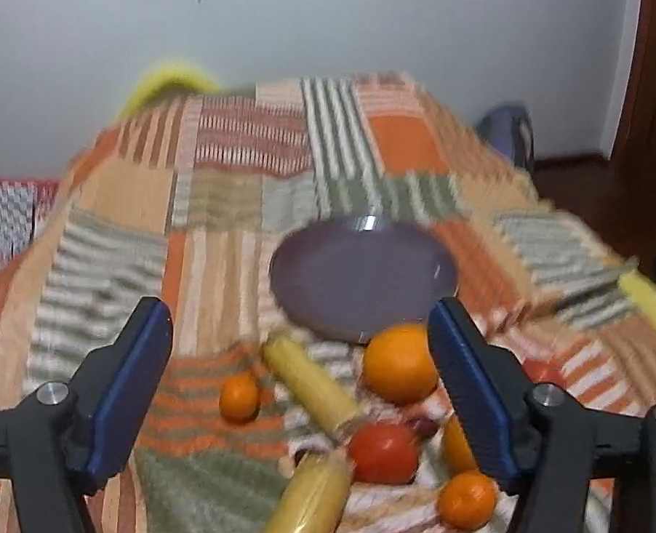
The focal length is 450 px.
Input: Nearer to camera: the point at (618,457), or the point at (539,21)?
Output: The point at (618,457)
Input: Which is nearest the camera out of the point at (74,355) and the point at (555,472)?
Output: The point at (555,472)
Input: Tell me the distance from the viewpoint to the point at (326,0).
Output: 126.2cm
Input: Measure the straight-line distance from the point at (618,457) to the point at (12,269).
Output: 47.8cm
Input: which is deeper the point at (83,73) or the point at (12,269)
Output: The point at (83,73)
